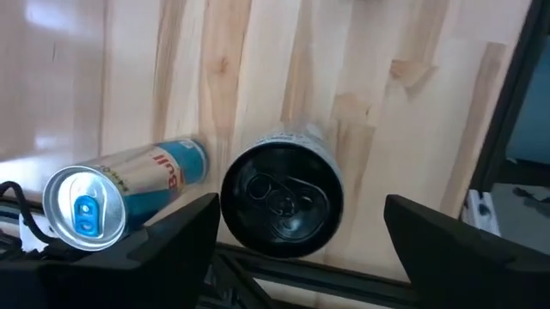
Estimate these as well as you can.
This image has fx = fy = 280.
| viewer distance to the upright black-topped can at pixel x=283, y=203 | 11.8 centimeters. |
| the point at x=51, y=165 depth estimate | 30.7 centimeters. |
| d(the point at x=61, y=293, the upright black-topped can at pixel x=283, y=203) | 8.6 centimeters. |
| farther item, the point at x=61, y=293 vs the point at x=305, y=184 | The point at x=305, y=184. |
| 3D dist the point at x=214, y=203 to the point at x=51, y=165 | 30.9 centimeters. |
| the point at x=214, y=203 range from camera | 10.0 centimeters. |
